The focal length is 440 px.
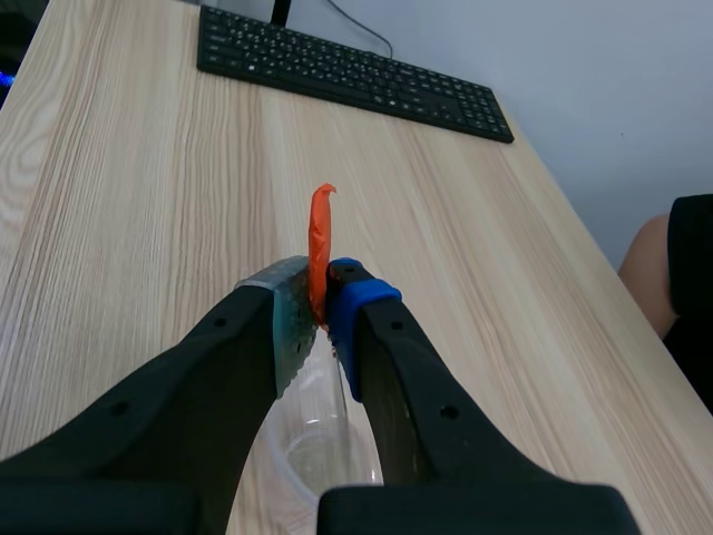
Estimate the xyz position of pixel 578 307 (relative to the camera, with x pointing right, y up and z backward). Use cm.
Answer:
(21.5, -4.2, -43.4)

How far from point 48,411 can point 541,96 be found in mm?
694

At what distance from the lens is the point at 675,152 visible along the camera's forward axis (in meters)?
0.60

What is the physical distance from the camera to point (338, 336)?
11.4 cm

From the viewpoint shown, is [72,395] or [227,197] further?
[227,197]

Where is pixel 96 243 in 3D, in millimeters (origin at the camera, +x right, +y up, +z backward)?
(-176, 14, -285)

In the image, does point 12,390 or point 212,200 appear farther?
point 212,200

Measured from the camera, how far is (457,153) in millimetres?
533

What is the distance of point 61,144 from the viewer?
1.066ft

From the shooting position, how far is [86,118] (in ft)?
1.15

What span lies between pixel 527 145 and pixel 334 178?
1.136ft

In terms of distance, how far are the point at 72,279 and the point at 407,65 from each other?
1.608 feet

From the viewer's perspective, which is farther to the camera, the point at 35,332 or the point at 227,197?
the point at 227,197

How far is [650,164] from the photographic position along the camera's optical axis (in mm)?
625

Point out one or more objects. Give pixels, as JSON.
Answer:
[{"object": "clear glass beaker", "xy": [311, 446]}]

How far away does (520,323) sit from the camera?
0.39 metres

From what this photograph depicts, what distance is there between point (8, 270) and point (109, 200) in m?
0.08

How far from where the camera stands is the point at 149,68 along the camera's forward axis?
418mm
